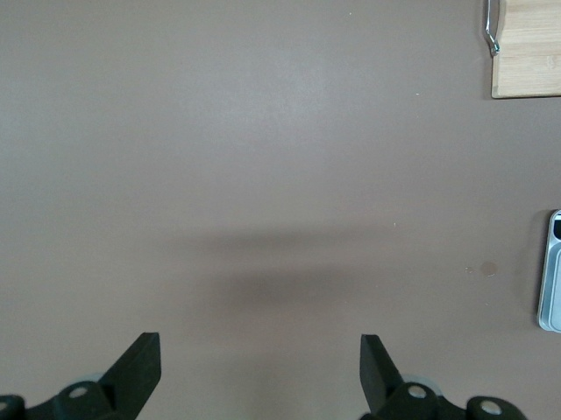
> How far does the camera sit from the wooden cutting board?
49.5 centimeters
